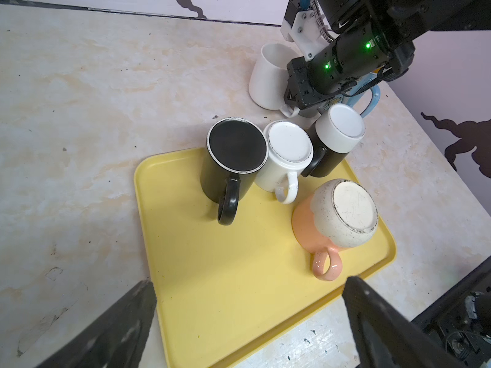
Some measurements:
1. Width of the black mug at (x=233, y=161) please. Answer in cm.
6.6
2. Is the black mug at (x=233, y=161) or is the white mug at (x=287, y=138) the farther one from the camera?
white mug
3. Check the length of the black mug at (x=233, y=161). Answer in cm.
11.8
